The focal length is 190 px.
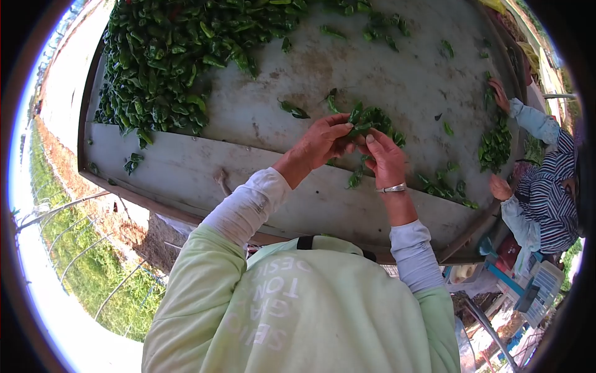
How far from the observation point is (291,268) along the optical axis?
0.765ft

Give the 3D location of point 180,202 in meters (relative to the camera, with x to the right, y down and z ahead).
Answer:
(-0.345, 0.044, 0.471)

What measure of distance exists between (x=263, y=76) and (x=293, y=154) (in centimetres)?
23.2

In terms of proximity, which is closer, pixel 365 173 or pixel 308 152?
pixel 308 152

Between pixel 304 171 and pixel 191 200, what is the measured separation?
0.346m

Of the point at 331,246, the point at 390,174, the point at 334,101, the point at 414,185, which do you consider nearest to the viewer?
the point at 390,174

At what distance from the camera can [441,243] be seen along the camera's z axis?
0.536m

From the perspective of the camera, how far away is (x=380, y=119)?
400 mm

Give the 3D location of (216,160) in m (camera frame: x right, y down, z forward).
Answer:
(-0.200, -0.066, 0.427)

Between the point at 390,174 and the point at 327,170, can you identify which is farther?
the point at 327,170

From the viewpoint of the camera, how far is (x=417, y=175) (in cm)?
45.2

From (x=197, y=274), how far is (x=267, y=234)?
11.32 inches

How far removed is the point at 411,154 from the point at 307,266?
402mm

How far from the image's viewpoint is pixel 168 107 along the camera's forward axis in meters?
0.364

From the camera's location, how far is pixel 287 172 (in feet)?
1.018

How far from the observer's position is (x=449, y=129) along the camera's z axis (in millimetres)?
402

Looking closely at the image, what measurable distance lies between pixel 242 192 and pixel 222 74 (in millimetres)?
317

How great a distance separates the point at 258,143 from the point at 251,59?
0.682 feet

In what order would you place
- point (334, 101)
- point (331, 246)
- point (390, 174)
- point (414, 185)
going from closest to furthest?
point (390, 174) < point (331, 246) < point (334, 101) < point (414, 185)

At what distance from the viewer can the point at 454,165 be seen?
434mm

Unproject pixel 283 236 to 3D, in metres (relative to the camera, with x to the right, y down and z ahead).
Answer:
(-0.041, 0.126, 0.482)

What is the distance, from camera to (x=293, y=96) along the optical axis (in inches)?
15.76

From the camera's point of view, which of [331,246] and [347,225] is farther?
[347,225]
